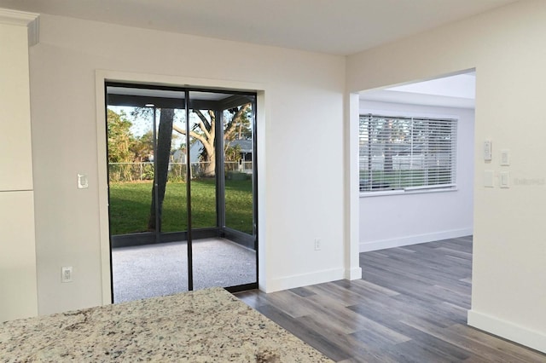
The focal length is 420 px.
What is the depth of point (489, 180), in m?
3.312
